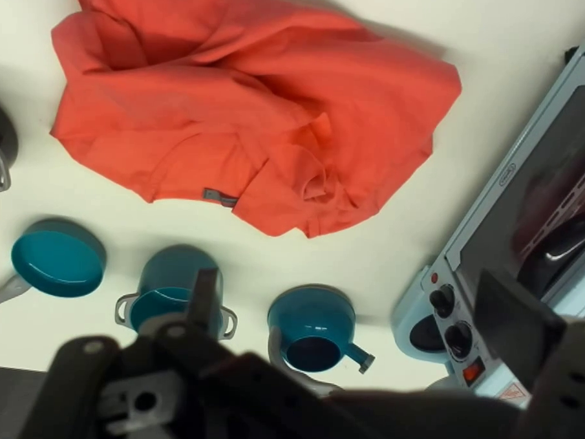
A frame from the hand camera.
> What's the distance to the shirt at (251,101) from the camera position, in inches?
16.9 in
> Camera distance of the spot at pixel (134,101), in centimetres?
44.2 cm
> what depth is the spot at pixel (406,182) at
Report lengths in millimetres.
569 mm
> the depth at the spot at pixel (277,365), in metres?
0.638 m
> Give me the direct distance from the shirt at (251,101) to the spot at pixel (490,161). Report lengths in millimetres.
294 mm
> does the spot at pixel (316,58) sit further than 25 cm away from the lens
Yep
